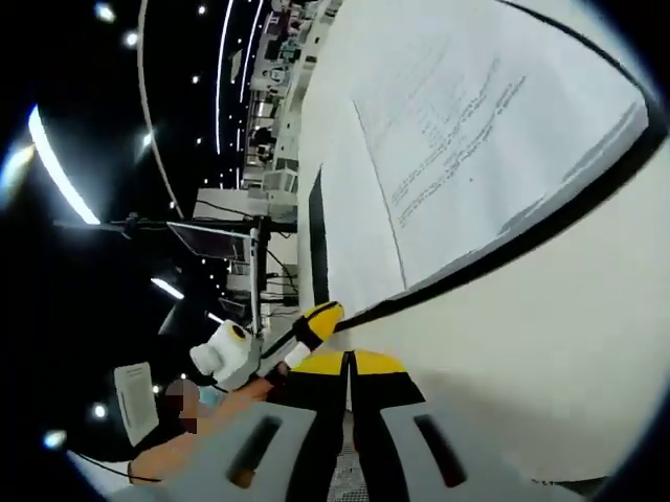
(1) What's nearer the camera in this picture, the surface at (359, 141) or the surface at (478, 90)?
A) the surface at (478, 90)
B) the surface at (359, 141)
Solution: A
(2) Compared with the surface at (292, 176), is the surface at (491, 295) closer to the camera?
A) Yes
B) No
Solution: A
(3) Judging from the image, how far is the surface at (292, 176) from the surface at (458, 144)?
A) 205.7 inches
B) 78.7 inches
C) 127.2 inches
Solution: C
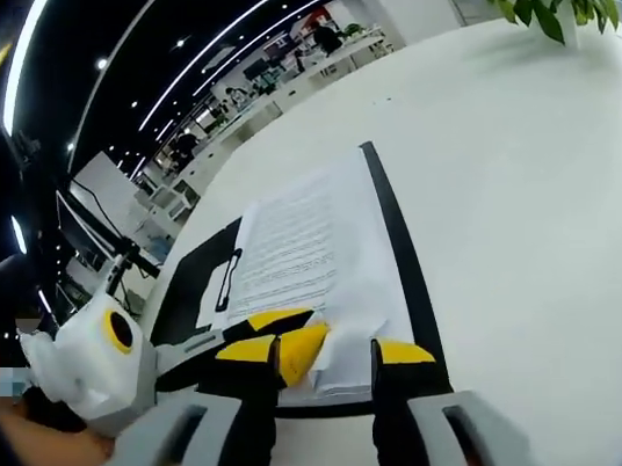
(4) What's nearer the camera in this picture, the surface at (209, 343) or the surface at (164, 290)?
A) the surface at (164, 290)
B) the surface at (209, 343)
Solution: B
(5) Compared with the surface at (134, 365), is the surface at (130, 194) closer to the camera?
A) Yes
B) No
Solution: B
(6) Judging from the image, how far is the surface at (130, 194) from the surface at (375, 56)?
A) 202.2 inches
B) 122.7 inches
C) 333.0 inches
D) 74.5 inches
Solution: A
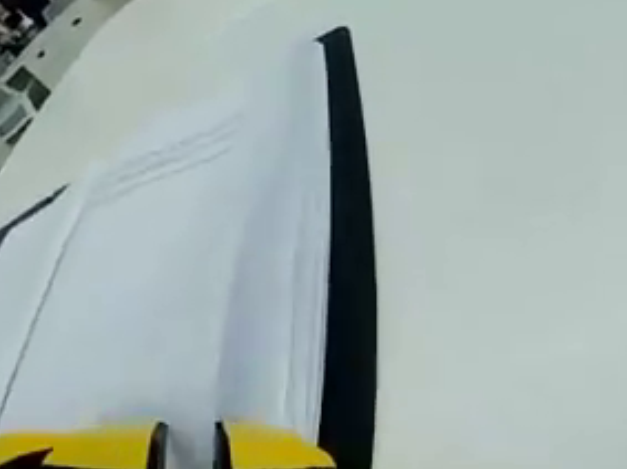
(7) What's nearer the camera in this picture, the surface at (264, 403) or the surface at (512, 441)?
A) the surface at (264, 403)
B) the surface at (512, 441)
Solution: B
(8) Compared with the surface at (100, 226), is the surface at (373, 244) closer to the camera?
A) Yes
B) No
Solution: A
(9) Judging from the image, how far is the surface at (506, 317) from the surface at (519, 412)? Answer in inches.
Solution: 1.1 inches.
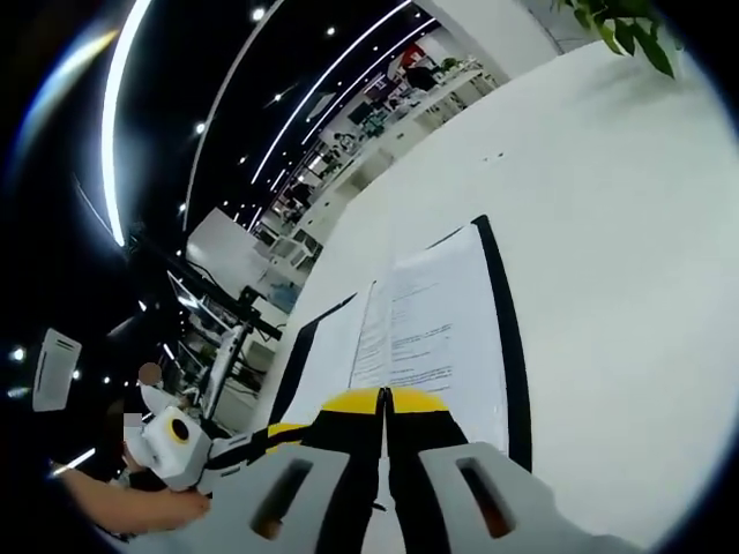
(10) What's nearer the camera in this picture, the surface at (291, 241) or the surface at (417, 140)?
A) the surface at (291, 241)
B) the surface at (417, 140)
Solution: B
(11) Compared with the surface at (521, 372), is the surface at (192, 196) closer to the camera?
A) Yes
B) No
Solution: B
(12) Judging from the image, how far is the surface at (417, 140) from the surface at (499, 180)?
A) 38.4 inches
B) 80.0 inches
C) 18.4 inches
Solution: B
